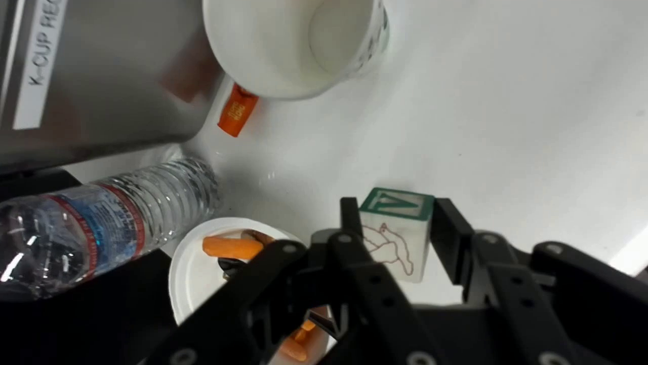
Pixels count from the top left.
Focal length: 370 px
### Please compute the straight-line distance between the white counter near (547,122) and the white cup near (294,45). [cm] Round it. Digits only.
18

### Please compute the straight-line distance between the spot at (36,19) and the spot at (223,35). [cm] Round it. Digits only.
8

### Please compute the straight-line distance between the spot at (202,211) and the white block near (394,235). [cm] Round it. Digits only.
21

